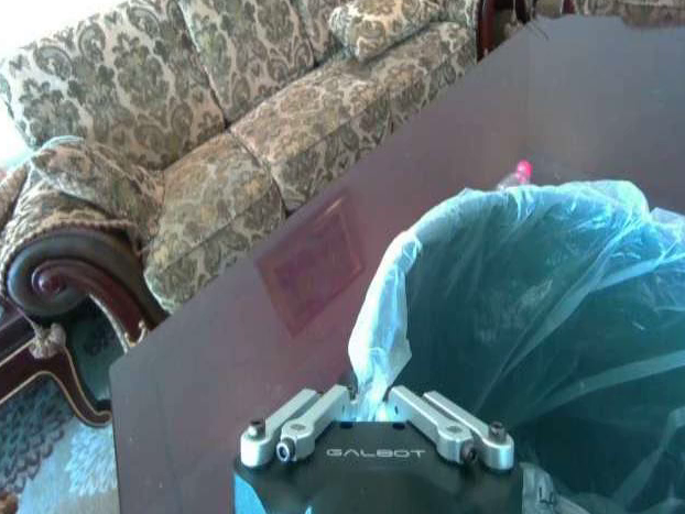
Q: What's the z-distance of the red cap at [523, 172] from the camera, in m?
A: Depth: 0.799 meters.
Q: What's the z-distance of pixel [450, 188] from the camera, in m?
A: Depth: 0.920 meters.
Q: What's the z-distance of pixel [100, 259] from the camera, in m?
A: Depth: 1.197 meters.
